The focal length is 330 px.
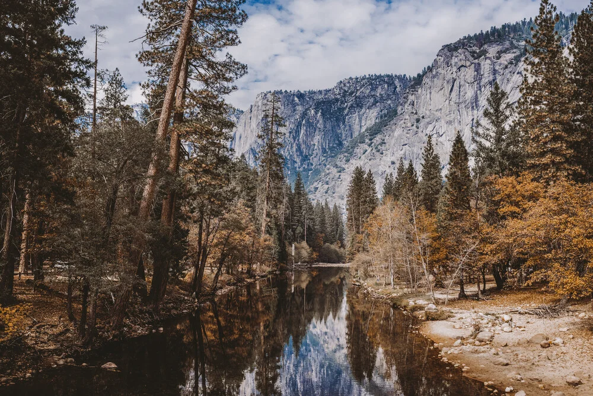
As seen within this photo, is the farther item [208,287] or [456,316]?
[208,287]

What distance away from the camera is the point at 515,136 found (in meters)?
27.7

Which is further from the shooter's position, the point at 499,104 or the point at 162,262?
the point at 499,104

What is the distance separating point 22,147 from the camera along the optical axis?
11.7 metres

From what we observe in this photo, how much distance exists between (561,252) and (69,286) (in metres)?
20.4

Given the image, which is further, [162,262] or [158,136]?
[162,262]

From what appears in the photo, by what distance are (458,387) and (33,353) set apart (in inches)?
522

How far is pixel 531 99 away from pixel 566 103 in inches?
111

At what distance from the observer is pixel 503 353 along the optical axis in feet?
41.4

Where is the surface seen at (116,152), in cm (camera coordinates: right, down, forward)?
(-609, -155, 1119)

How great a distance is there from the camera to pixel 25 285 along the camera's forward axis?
1608 cm

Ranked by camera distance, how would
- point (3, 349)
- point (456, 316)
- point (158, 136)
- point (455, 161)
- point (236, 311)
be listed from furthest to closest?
1. point (455, 161)
2. point (236, 311)
3. point (456, 316)
4. point (158, 136)
5. point (3, 349)

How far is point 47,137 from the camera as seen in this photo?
490 inches

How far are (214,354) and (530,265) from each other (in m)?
19.7

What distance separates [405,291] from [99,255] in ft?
86.8

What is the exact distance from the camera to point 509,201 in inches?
916

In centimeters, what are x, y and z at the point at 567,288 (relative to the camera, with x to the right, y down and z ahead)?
(1066, 355, 1300)

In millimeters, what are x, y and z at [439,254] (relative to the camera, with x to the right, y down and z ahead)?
(11180, 4375, 25828)

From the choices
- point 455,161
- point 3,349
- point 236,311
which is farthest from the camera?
point 455,161

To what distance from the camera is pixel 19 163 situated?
11.4 metres

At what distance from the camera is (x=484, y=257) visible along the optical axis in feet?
70.0

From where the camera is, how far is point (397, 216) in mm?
31797

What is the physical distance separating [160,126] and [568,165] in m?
23.7
